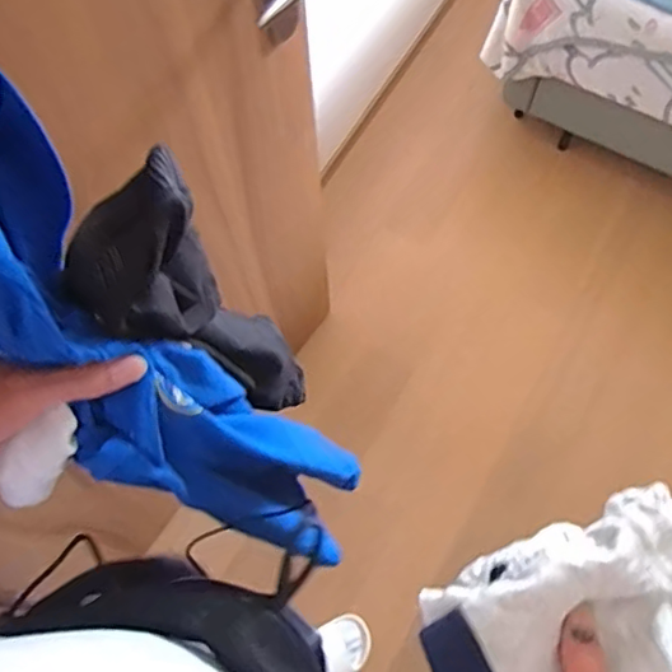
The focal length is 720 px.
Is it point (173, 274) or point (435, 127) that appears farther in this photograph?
point (435, 127)

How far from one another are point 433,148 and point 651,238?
1.910 ft

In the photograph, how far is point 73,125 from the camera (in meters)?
0.65

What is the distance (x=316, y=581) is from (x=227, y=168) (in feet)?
2.80

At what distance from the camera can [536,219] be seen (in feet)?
5.89

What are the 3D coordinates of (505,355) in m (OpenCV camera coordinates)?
(0.389, 0.045, 1.636)

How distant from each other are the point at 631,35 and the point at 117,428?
4.385 ft

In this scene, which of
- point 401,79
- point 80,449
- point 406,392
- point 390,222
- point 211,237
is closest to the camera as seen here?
point 80,449

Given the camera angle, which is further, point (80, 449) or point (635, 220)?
point (635, 220)

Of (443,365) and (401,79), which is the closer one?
(443,365)

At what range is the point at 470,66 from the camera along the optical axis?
1.92 m

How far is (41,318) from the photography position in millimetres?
368

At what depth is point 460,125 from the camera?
1.87m

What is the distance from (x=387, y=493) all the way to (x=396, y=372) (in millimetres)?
289

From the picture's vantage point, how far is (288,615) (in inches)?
20.35

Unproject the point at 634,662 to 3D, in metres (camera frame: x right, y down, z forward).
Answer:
(0.168, 0.184, 0.403)

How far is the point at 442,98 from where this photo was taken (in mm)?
1909

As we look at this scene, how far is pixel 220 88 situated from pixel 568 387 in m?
1.07

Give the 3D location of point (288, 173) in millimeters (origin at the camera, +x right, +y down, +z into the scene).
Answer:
(-74, -251, 1108)

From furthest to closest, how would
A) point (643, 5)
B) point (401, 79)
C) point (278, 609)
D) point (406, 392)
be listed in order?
point (401, 79) > point (406, 392) > point (643, 5) > point (278, 609)

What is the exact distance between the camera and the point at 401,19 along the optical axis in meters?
1.81

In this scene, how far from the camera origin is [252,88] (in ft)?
2.93

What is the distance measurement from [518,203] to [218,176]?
3.454 ft
